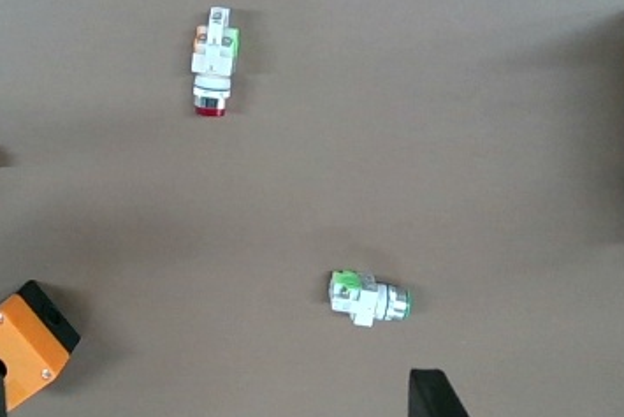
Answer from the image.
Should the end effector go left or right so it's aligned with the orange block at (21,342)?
Left.
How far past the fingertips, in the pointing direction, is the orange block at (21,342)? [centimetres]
Approx. 35.7 centimetres.
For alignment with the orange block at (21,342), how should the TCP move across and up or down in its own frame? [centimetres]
Left by 17.3 centimetres, down by 13.5 centimetres.
